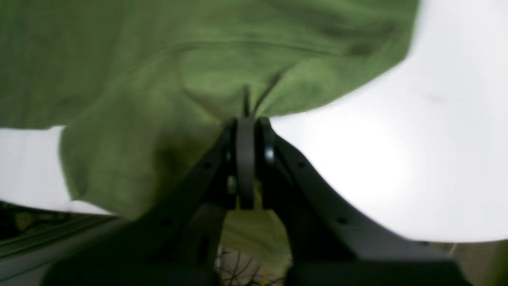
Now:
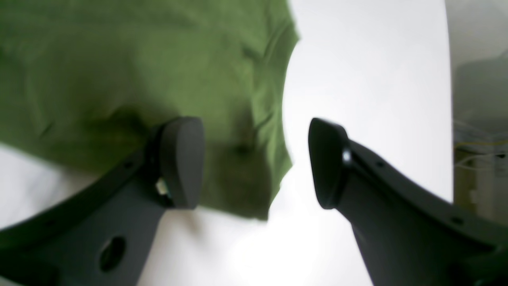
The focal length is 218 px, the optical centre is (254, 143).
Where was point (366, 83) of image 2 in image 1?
out of view
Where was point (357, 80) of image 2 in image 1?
out of view
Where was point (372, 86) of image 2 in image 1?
out of view
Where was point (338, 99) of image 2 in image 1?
out of view
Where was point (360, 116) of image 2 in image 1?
out of view
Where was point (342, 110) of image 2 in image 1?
out of view
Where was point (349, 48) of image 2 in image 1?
out of view
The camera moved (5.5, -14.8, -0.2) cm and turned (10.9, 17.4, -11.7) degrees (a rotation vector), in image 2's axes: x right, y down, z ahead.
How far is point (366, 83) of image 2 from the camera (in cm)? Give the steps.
In image 1: out of view, so can't triangulate
Depth ≈ 25.9 cm
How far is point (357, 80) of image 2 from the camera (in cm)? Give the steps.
In image 1: out of view, so can't triangulate
Depth ≈ 25.5 cm
